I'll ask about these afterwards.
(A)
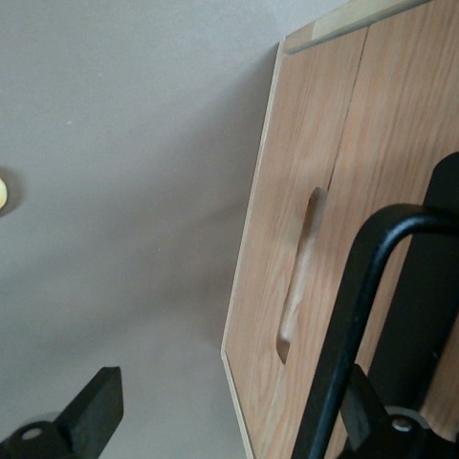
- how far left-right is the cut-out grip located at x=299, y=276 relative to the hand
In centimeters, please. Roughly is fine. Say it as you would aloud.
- Right by four centimetres
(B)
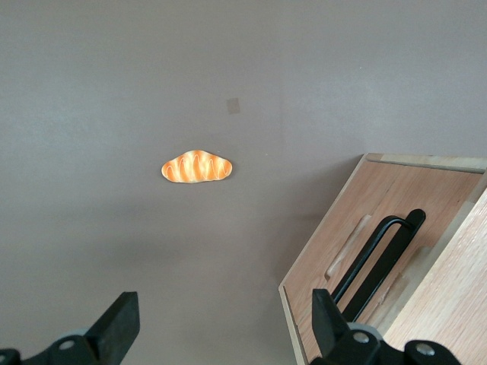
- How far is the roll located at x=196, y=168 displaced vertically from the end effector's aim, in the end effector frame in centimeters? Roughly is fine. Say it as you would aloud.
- Up by two centimetres
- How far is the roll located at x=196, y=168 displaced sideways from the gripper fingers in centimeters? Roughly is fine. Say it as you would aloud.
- Left by eight centimetres
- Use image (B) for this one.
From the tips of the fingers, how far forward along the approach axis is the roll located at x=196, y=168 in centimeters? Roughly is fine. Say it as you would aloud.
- Forty-two centimetres
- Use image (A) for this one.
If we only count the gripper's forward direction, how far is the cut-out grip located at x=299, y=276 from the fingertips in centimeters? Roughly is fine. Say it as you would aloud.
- Eight centimetres
